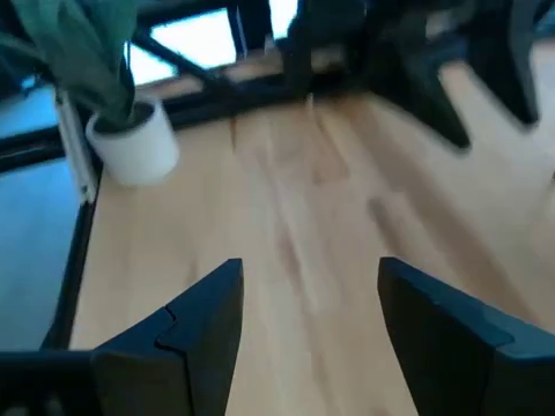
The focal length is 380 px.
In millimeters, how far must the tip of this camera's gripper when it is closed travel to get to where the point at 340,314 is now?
237

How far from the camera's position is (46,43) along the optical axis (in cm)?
33.3

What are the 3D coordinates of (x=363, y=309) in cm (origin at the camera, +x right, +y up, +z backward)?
(7.6, -8.9, -33.0)

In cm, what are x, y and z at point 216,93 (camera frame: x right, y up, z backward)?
(-8.7, 16.4, -53.5)

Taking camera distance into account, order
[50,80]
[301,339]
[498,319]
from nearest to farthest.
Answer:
[498,319] → [301,339] → [50,80]

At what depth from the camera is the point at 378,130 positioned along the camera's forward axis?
49.2 centimetres

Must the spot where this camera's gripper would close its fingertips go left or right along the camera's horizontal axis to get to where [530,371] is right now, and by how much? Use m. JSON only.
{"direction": "right", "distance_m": 0.023}

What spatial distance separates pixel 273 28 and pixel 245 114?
42.2cm

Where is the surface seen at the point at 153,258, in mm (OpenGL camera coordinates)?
(-134, -54, -405)

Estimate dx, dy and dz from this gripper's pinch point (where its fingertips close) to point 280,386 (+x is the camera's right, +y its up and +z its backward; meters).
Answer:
(-0.009, -0.123, -0.187)

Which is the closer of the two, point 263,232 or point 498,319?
point 498,319

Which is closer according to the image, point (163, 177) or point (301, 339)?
point (301, 339)

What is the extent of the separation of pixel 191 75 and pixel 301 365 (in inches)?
15.35

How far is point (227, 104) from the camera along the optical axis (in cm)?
55.4

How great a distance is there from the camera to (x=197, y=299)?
7.7 cm

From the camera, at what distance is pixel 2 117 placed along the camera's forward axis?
2577 mm

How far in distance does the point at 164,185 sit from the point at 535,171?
0.436 metres

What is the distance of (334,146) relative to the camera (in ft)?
1.584

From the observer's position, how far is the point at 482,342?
0.061 meters

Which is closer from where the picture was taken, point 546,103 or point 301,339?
point 301,339

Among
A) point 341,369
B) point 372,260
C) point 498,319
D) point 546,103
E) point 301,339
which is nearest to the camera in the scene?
point 498,319

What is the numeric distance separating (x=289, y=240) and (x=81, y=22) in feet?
1.001

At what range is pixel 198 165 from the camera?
50.0cm

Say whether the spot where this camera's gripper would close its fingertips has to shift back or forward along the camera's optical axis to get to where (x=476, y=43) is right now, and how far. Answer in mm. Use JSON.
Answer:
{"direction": "forward", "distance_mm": 117}

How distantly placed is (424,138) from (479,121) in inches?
2.94

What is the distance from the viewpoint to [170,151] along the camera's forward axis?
496 millimetres
